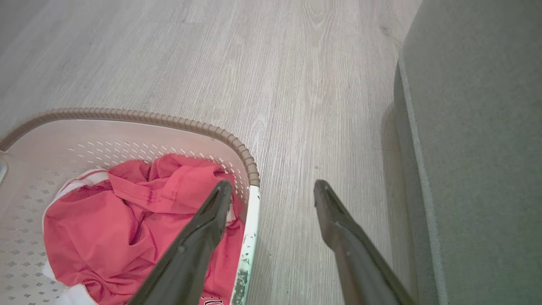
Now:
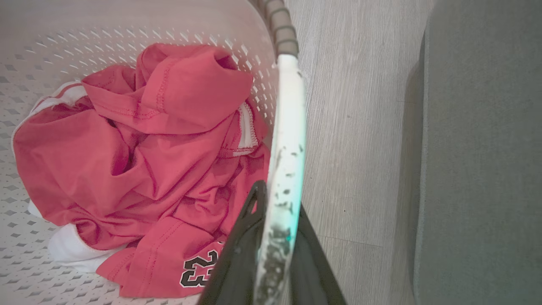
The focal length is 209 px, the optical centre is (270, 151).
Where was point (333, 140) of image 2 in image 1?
[298, 201]
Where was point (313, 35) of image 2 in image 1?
[271, 76]
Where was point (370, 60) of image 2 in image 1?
[336, 103]
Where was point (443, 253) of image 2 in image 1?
out of view
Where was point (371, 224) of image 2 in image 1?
out of view
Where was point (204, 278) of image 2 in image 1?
out of view
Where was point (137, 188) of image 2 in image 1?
moved
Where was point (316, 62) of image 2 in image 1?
[274, 105]
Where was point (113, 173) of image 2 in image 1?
moved
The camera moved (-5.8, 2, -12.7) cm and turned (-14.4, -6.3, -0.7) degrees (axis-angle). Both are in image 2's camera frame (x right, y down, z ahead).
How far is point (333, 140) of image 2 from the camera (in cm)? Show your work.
In image 1: (298, 201)
Lens distortion: small
With the camera's turn undone = (298, 201) rotated by (14.4, 6.3, 0.7) degrees = (321, 148)
Parallax in x = 321 - 333 = -12 px
Pixels from centre = 321 - 270 = 51 px
Depth = (focal length * move right - pixels from centre * move ahead) / parallax = (209 * (-5.8) - 51 * (-12.7)) / (-12) = (-1212.2 - (-647.7)) / (-12) = -564.5 / (-12) = 47.0 cm
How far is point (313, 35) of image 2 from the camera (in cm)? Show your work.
In image 1: (271, 76)
Lens distortion: small
With the camera's turn undone = (271, 76) rotated by (14.4, 6.3, 0.7) degrees = (297, 9)
Parallax in y = 9 - 35 = -26 px
Pixels from centre = 9 - 151 = -142 px
Depth = (focal length * move down - pixels from centre * move ahead) / parallax = (209 * 2 - (-142) * (-12.7)) / (-26) = (418 - 1803.4) / (-26) = -1385.4 / (-26) = 53.3 cm
